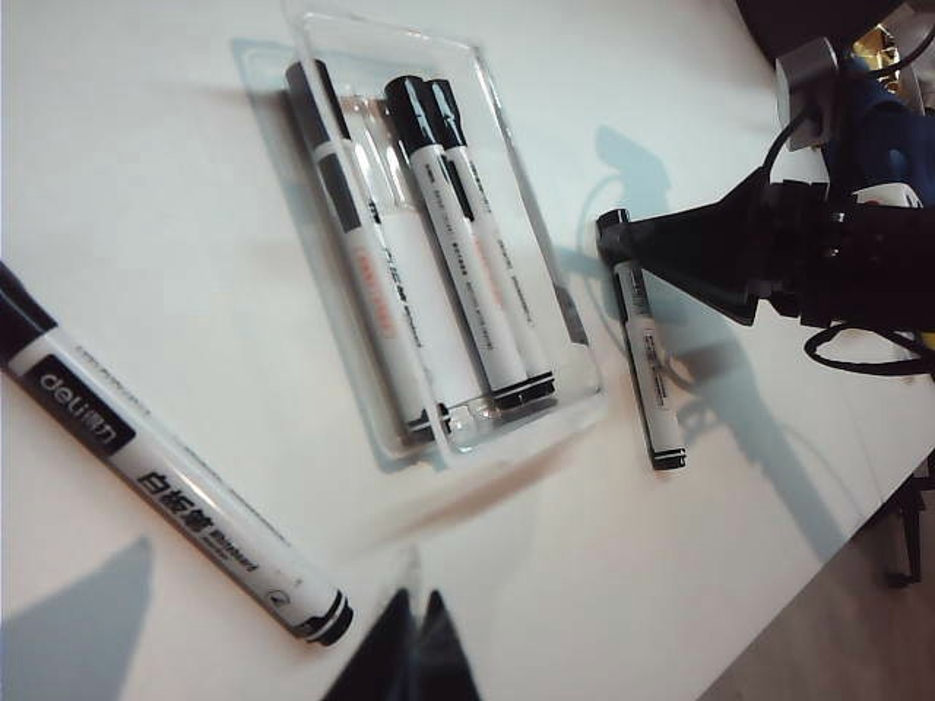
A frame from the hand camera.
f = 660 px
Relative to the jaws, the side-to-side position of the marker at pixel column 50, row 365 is 9.5 cm to the left.
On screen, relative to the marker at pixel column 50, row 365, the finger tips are lower.
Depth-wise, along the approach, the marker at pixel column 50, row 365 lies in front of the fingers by 7.3 cm.
